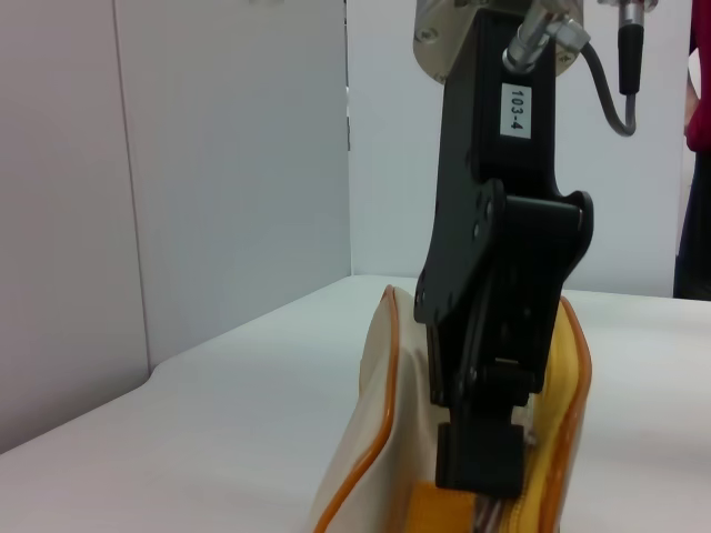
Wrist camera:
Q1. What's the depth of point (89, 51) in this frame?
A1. Approx. 508 millimeters.

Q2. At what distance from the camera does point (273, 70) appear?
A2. Approx. 739 millimeters.

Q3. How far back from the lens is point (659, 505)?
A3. Approx. 360 millimeters.

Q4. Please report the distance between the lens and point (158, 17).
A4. Approx. 572 millimeters.

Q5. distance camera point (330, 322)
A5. Approx. 708 millimeters.

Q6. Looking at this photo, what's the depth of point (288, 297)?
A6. Approx. 791 millimeters.

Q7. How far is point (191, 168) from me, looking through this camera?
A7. Approx. 621 millimeters.

